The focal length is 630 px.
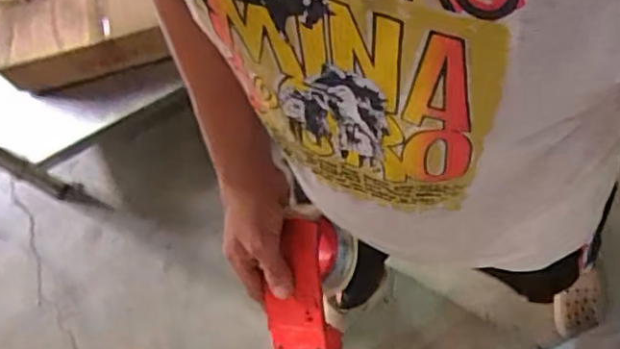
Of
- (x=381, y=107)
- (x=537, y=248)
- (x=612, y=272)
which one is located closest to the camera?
(x=381, y=107)

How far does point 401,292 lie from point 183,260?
532mm

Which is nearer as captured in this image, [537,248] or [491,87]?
[491,87]

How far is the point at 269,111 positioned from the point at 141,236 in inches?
49.00

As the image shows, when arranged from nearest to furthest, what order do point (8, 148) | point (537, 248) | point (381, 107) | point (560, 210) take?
point (381, 107)
point (560, 210)
point (537, 248)
point (8, 148)

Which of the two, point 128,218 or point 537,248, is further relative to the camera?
point 128,218

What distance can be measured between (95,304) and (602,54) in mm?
1502

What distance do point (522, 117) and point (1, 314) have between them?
5.145 feet

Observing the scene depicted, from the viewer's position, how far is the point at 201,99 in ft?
1.965

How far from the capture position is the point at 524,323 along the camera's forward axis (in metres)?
1.293

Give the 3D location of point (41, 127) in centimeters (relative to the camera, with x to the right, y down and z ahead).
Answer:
(-59.9, -10.6, 160.4)

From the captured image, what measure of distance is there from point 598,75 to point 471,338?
44.99 inches

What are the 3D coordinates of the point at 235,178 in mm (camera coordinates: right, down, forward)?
(-66, 4, 611)

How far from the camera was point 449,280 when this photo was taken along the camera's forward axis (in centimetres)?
135.0

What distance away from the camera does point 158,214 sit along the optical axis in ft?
5.308

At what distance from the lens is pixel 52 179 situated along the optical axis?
1624mm

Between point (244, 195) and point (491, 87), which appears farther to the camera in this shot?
point (244, 195)

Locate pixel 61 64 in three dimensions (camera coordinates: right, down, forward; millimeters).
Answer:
(-525, -236, 1511)

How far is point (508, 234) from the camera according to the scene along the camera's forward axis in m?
0.531

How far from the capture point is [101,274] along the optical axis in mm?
1608

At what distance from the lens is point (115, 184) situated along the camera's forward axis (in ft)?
5.362

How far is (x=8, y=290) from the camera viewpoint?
64.45 inches

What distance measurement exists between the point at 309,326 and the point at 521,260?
221mm
